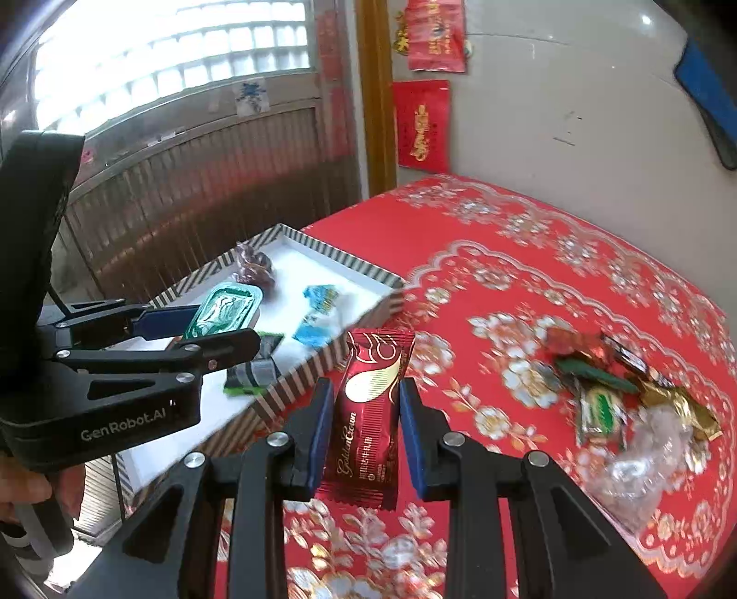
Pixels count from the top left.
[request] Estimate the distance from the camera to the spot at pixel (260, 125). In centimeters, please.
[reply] Close to 47.9 cm.
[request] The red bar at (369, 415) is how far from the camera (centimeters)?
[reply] 10.7 cm.
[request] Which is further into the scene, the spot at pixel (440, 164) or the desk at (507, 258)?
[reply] the spot at pixel (440, 164)
